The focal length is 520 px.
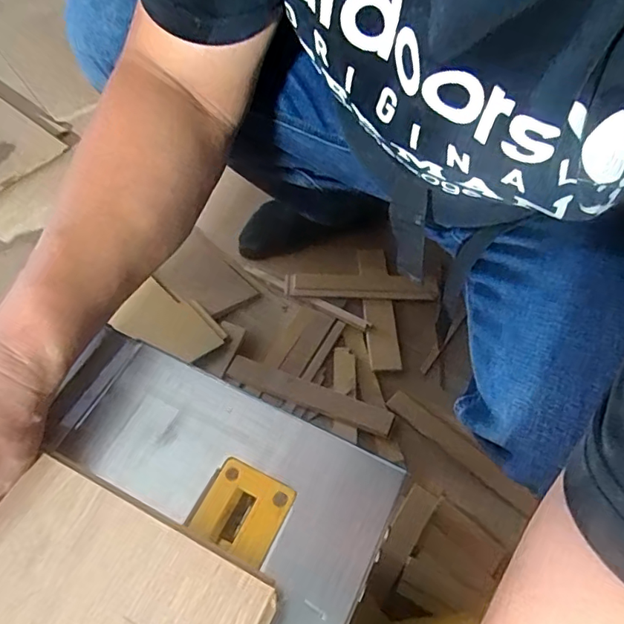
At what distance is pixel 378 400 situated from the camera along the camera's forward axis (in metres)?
0.636

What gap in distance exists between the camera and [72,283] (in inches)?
12.46

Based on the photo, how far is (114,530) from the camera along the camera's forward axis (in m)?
0.283

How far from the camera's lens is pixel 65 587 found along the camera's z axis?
0.269 metres

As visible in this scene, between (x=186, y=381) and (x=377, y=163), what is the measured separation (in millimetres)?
243

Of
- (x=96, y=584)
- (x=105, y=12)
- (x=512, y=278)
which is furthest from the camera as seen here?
(x=105, y=12)

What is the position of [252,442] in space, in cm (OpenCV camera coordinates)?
(-3.8, 8.4, 33.7)

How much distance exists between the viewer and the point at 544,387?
26.8 cm

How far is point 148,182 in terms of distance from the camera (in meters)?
0.356

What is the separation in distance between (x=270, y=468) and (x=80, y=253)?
178mm

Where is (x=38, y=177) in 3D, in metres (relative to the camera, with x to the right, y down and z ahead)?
(-0.445, -0.218, 0.852)

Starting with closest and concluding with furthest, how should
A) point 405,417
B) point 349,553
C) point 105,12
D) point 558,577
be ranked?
point 558,577 < point 349,553 < point 105,12 < point 405,417

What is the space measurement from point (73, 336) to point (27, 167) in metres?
0.685

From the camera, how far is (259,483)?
324 millimetres

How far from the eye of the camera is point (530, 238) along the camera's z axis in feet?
1.234

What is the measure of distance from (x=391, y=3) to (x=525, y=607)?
269mm

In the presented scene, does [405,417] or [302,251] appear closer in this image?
[405,417]

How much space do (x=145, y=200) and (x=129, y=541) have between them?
212 millimetres

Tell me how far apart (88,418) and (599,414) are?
0.298 m

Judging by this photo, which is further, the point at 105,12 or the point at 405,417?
the point at 405,417

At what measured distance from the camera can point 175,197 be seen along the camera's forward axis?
0.372 meters

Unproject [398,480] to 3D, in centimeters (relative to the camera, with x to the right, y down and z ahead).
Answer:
(5.4, 10.4, 32.5)

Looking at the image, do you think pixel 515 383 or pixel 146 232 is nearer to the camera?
pixel 515 383
